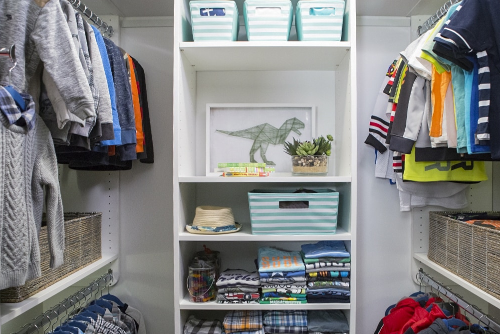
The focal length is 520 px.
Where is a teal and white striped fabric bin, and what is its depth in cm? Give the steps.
Pixel: (293, 211)
Opposite edges: (249, 211), (337, 211)
Span in pixels = 337 - 249 = 88 px
Physical span ≈ 34.7 cm
Depth = focal length × physical span / span in pixels = 520 × 34.7 / 88 = 205.0 cm
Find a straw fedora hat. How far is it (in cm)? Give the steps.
Pixel: (213, 220)
Opposite edges: (186, 225), (239, 223)
Span in pixels = √((239 - 186)² + (225 - 223)²) = 53 px
Physical span ≈ 21.1 cm
Depth = focal length × physical span / span in pixels = 520 × 21.1 / 53 = 207.0 cm
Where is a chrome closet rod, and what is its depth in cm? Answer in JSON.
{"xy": [56, 313], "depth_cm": 196.7}
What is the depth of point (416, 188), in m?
2.321
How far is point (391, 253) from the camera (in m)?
2.528
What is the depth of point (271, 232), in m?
2.099
